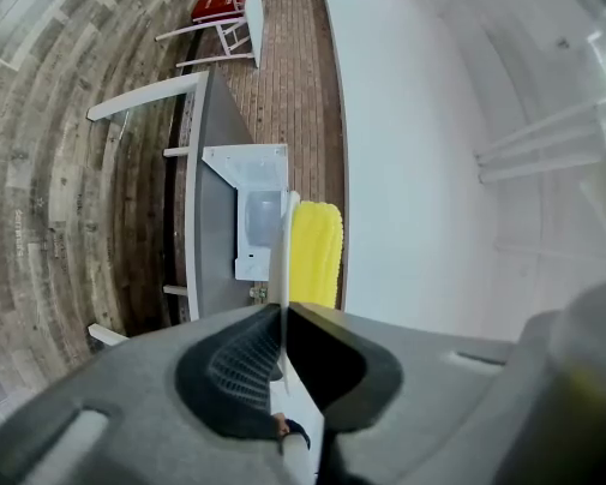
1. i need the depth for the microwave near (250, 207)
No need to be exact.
Close to 83 centimeters.
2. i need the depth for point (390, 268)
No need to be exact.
Close to 126 centimeters.
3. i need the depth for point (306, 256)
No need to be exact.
Close to 15 centimeters.
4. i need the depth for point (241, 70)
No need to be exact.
Close to 107 centimeters.
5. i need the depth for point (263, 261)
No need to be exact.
Close to 81 centimeters.
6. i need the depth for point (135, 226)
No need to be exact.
Close to 90 centimeters.
